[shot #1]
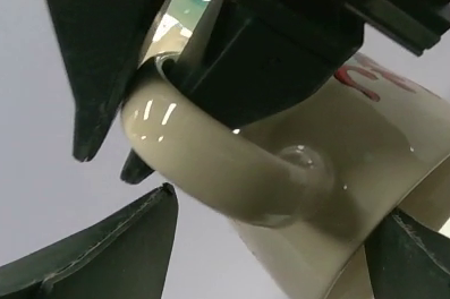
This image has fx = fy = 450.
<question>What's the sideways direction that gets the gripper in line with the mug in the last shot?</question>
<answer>right</answer>
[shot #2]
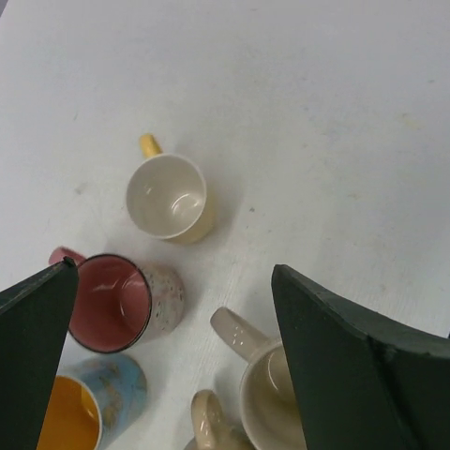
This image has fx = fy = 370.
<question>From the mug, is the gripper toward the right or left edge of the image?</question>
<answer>right</answer>
